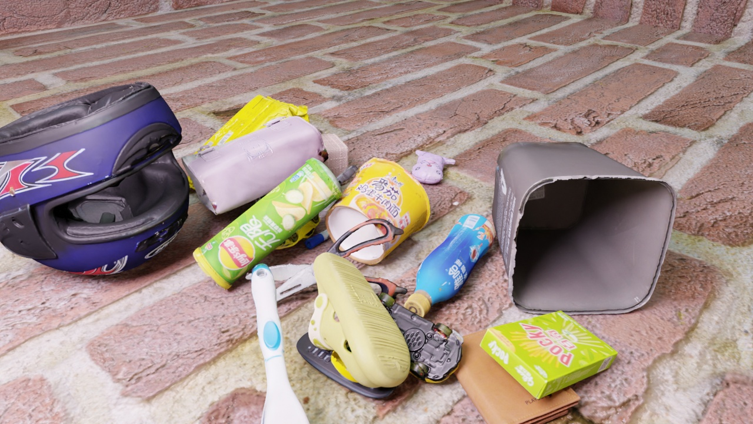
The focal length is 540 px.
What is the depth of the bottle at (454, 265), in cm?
76.3
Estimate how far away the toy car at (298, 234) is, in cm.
85.8
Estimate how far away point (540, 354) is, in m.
0.603
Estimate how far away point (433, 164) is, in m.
1.035
